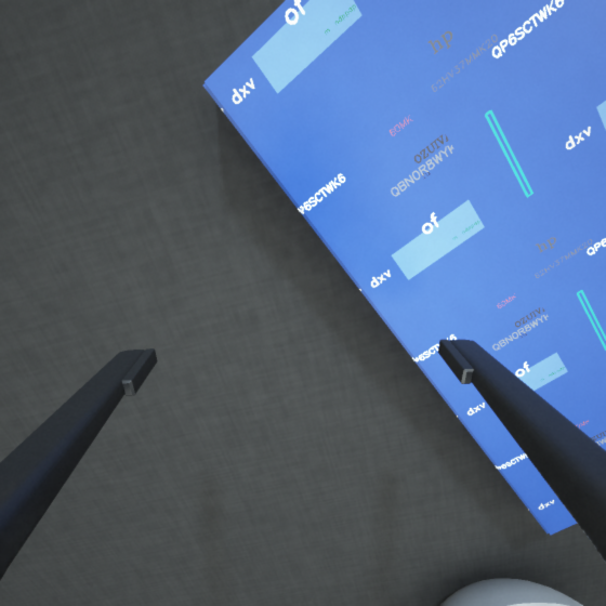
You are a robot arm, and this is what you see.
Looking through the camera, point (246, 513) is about 17.8 centimeters away.
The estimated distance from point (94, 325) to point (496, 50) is 16.4 centimeters.
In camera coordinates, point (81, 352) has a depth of 14.1 centimeters.
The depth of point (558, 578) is 20.1 centimeters.
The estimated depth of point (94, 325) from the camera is 13.7 centimeters.
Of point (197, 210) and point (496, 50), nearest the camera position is point (496, 50).
